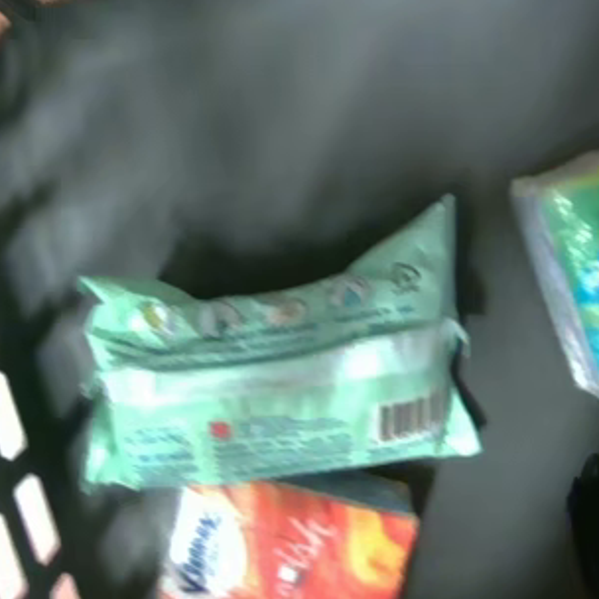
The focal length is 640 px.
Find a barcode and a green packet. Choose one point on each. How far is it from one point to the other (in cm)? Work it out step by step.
Barcode: at (414, 416), depth ≈ 19.0 cm
Green packet: at (274, 385), depth ≈ 18.3 cm
Difference across the image ≈ 4.3 cm
Depth difference = 19.0 - 18.3 = 0.7 cm
Distance = √(difference across the image² + depth difference²) = √(4.3² + 0.7²) = 4.4 cm
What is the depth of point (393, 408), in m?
0.19
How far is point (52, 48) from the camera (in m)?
0.20
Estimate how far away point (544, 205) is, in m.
0.19
